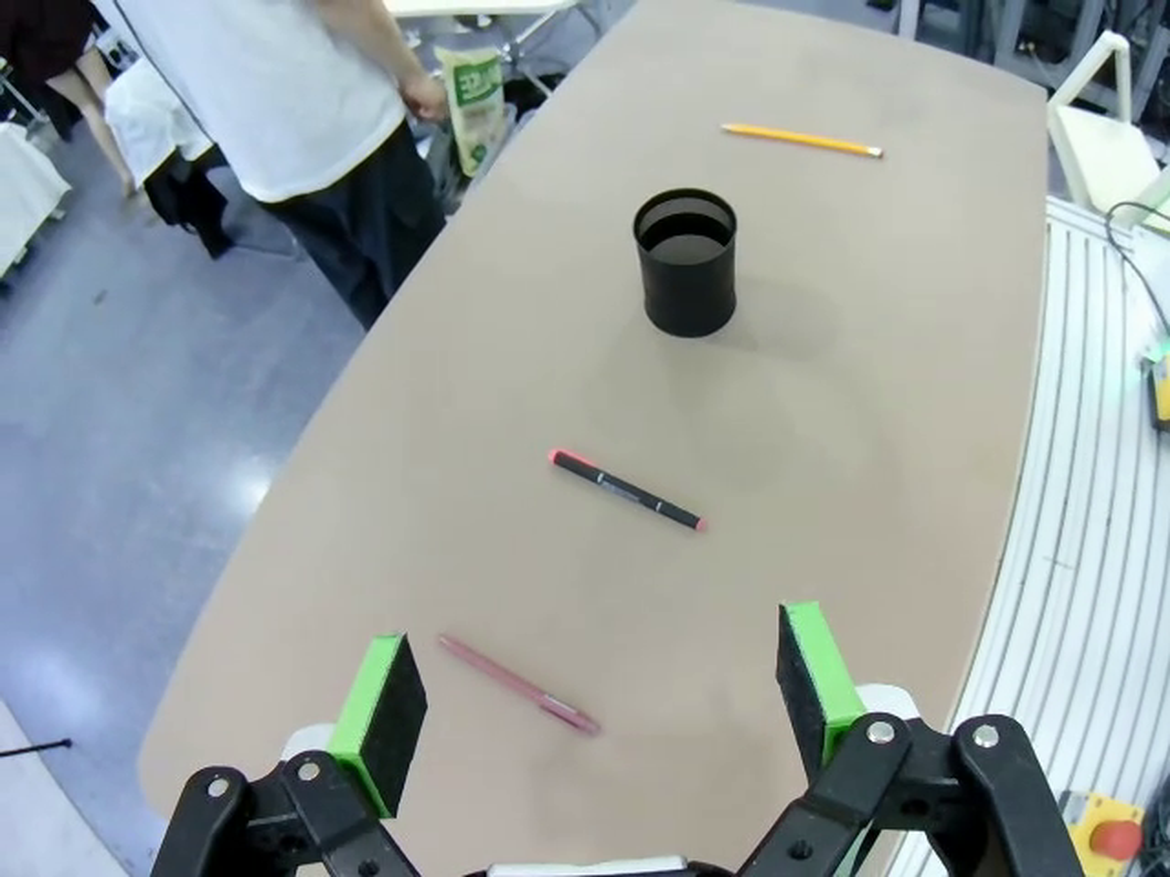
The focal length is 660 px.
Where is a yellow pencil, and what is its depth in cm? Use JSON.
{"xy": [733, 128], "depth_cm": 66.6}
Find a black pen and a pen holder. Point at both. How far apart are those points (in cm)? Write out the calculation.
Black pen: pixel (562, 457), depth ≈ 53.2 cm
Pen holder: pixel (684, 229), depth ≈ 54.2 cm
Offset in the image plane ≈ 22.1 cm
Depth offset = 54.2 − 53.2 = 1.0 cm
Distance = √(offset in the image plane² + depth offset²) = √(22.1² + 1.0²) = 22.1 cm
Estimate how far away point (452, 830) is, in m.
0.433
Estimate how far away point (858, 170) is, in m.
0.618
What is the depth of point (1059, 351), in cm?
63.7
